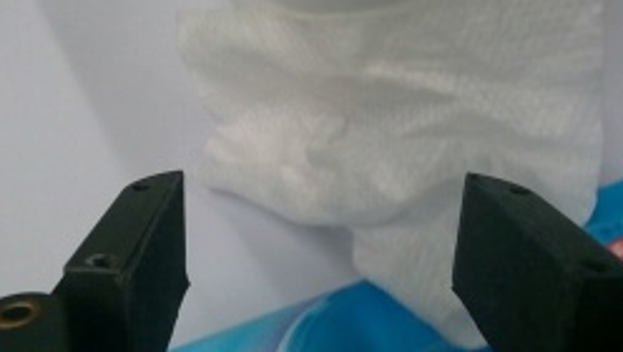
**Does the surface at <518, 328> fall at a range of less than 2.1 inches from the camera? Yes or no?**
no

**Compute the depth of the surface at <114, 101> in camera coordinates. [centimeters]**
around 27.0 centimeters

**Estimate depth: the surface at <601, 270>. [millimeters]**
around 74 millimeters

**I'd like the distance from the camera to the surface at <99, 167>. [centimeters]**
around 25.5 centimeters

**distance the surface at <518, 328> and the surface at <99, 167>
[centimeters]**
around 21.8 centimeters

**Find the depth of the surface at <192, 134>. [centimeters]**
around 25.7 centimeters

